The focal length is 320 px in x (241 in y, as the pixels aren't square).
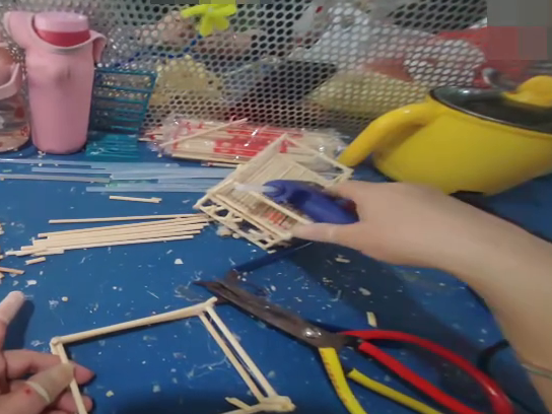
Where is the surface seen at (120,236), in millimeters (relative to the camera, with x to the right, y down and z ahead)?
(-138, 39, 308)

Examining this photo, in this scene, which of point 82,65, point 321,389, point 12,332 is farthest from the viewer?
point 82,65

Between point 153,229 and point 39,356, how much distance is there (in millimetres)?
199

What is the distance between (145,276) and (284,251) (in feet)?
0.520

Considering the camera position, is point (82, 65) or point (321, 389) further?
point (82, 65)

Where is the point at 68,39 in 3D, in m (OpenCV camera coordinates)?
(-0.187, -0.234, 0.290)

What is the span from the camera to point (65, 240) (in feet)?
0.885

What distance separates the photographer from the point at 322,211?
359mm

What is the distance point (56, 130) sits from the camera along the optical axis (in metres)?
0.350

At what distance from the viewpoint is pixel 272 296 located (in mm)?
337

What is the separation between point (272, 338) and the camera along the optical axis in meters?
0.299

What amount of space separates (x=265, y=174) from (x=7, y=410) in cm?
38.8

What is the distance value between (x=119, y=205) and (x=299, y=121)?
441 mm

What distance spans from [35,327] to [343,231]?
26.5 centimetres

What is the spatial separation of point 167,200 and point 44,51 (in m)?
0.253

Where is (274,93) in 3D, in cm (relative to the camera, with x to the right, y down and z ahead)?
(-0.4, -25.0, 63.6)

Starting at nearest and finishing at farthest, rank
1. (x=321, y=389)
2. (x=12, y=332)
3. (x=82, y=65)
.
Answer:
(x=12, y=332) → (x=321, y=389) → (x=82, y=65)

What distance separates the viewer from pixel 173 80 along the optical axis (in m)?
0.533

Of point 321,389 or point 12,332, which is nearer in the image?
point 12,332

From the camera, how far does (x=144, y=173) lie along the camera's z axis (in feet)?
1.369

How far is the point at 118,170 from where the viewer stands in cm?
40.2

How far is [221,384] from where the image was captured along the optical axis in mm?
244
